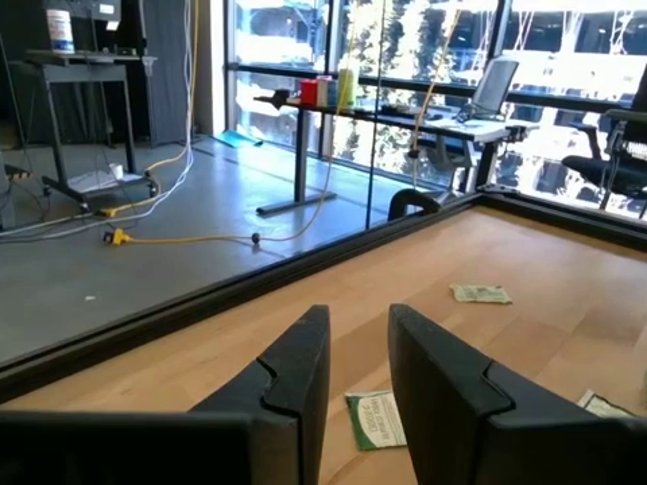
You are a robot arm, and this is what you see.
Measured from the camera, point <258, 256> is 2393 mm away.
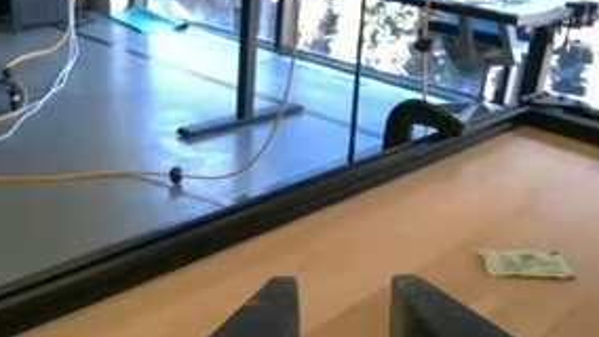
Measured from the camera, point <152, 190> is 2481 mm away.
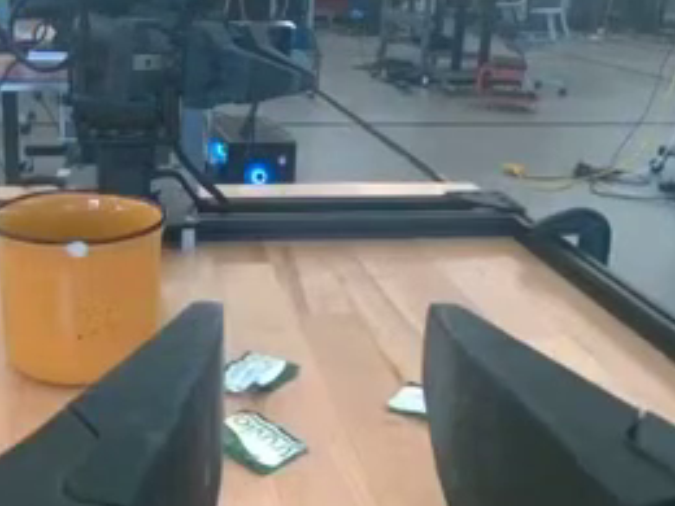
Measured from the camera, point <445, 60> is 5241 mm away.
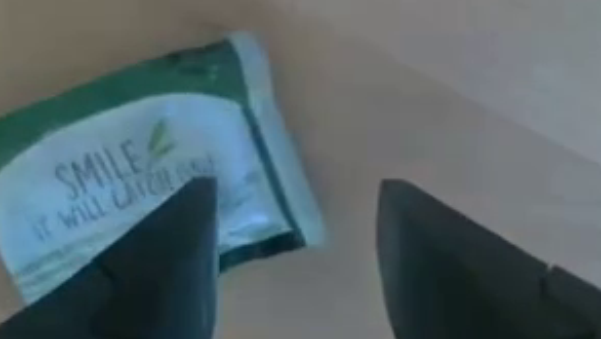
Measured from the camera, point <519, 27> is 110 mm away.
